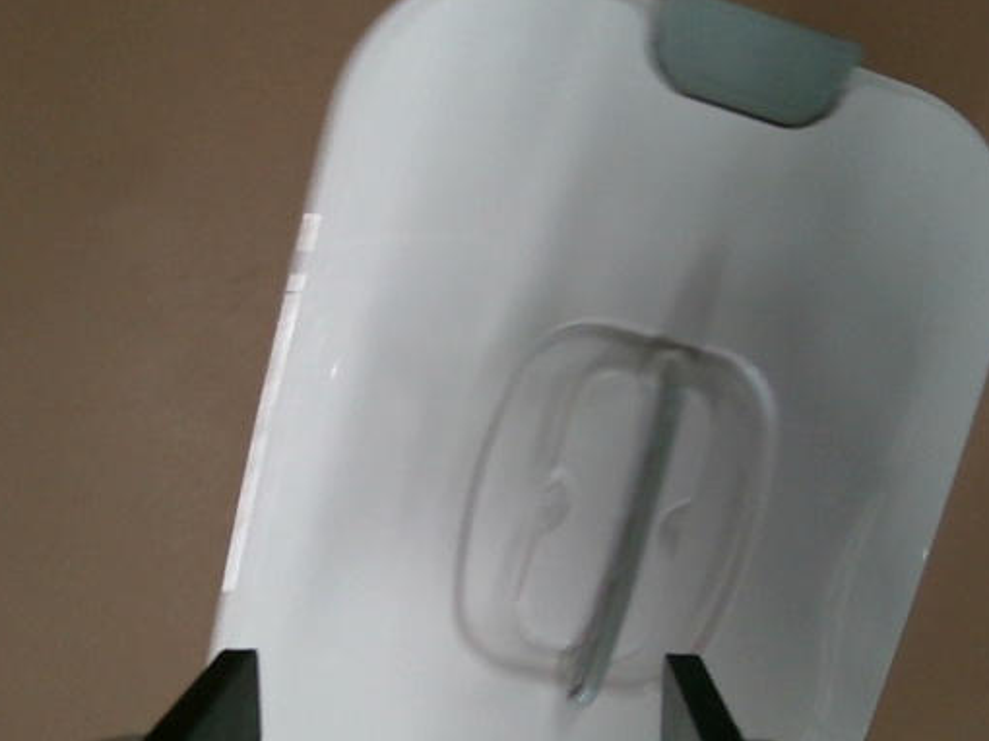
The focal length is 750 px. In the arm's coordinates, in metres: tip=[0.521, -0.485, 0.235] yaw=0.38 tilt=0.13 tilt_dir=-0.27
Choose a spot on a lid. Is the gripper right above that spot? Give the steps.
Lid: at (631, 359)
Where the gripper would land: (451, 522)
Gap right in the picture ≈ 0.064 m
Gap up in the picture ≈ 0.055 m
Picture right, in the arm's axes = (cos(yaw), sin(yaw)) = (cos(0.38), sin(0.38)) = (0.929, 0.371)
Picture up, in the arm's axes = (-sin(yaw), cos(yaw)) = (-0.371, 0.929)
Move = gap right × picture right + gap up × picture up = 0.064 × (0.929, 0.371) + 0.055 × (-0.371, 0.929) = (0.039, 0.075) m
Goal = tip + move = (0.521, -0.485) + (0.039, 0.075) = (0.560, -0.410) m
Distance to move = √(0.039² + 0.075²) = 0.085 m
Lined up (within 0.02 m)? 0.085 ≥ 0.02, so no
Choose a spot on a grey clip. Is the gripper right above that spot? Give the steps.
Grey clip: at (730, 55)
Where the gripper would land: (451, 522)
Gap right in the picture ≈ 0.097 m
Gap up in the picture ≈ 0.157 m
Picture right, in the arm's axes = (cos(yaw), sin(yaw)) = (cos(0.38), sin(0.38)) = (0.929, 0.371)
Picture up, in the arm's axes = (-sin(yaw), cos(yaw)) = (-0.371, 0.929)
Move = gap right × picture right + gap up × picture up = 0.097 × (0.929, 0.371) + 0.157 × (-0.371, 0.929) = (0.032, 0.182) m
Goal = tip + move = (0.521, -0.485) + (0.032, 0.182) = (0.553, -0.303) m
Distance to move = √(0.032² + 0.182²) = 0.185 m
Lined up (within 0.02 m)? 0.185 ≥ 0.02, so no
